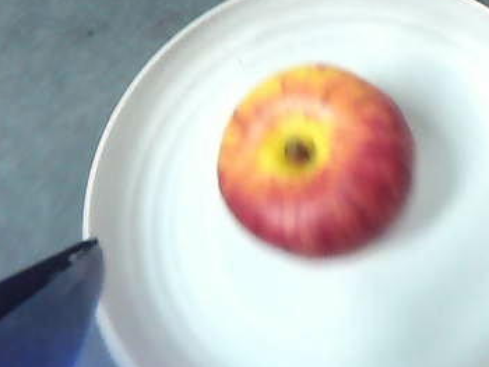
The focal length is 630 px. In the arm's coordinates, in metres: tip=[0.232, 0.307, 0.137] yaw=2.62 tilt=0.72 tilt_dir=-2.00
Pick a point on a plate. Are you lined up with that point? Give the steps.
Plate: pixel (246, 341)
Spot straight below the gripper: (354, 305)
Gap right in the image ≈ -0.042 m
Gap up in the image ≈ -0.013 m
Image right, in the arm's axes = (cos(yaw), sin(yaw)) = (cos(2.62), sin(2.62)) = (-0.867, 0.498)
Image up, in the arm's axes = (-sin(yaw), cos(yaw)) = (-0.498, -0.867)
Move = gap right * image right + gap up * image up = -0.042 * (-0.867, 0.498) + (-0.013) * (-0.498, -0.867) = (0.043, -0.010) m
Goal = tip + move = (0.232, 0.307) + (0.043, -0.010) = (0.275, 0.297) m
Length of the move = sqrt(0.043^2 + (-0.010)^2) = 0.044 m
Lined up (within 0.02 m)? 0.044 >= 0.02, so no
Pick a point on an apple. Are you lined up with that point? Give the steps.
Apple: pixel (315, 159)
Spot straight below the gripper: (354, 305)
Gap right in the image ≈ -0.010 m
Gap up in the image ≈ 0.040 m
Image right, in the arm's axes = (cos(yaw), sin(yaw)) = (cos(2.62), sin(2.62)) = (-0.867, 0.498)
Image up, in the arm's axes = (-sin(yaw), cos(yaw)) = (-0.498, -0.867)
Move = gap right * image right + gap up * image up = -0.010 * (-0.867, 0.498) + 0.040 * (-0.498, -0.867) = (-0.011, -0.040) m
Goal = tip + move = (0.232, 0.307) + (-0.011, -0.040) = (0.221, 0.267) m
Length of the move = sqrt((-0.011)^2 + (-0.040)^2) = 0.041 m
Lined up (within 0.02 m)? 0.041 >= 0.02, so no
